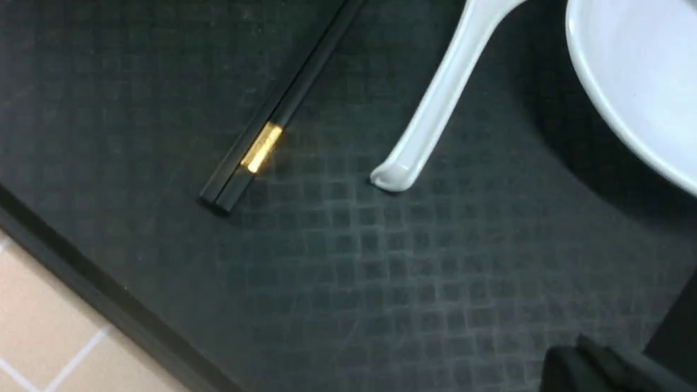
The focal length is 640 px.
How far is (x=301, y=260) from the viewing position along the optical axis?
0.24m

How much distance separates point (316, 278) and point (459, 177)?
0.07m

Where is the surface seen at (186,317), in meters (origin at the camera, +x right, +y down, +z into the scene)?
(-0.059, 0.044, 0.233)

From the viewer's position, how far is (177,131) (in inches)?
9.91

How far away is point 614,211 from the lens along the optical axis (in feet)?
0.89

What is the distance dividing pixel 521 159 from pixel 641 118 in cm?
5.4

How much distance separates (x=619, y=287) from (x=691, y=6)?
0.446 feet

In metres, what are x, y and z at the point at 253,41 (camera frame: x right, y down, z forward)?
(-0.039, -0.063, 0.267)

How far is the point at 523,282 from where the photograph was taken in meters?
0.26

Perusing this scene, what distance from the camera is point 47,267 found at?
226 mm

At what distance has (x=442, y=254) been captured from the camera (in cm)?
25.5

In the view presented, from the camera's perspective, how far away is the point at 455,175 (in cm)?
26.5

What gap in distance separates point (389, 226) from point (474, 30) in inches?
3.67

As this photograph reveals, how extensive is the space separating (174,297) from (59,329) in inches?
1.57

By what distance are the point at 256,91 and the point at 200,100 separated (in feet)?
0.07

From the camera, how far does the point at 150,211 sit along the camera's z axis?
24.1 centimetres

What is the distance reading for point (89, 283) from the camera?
0.744 ft

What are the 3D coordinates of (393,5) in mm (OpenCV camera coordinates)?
(20, -82, 282)
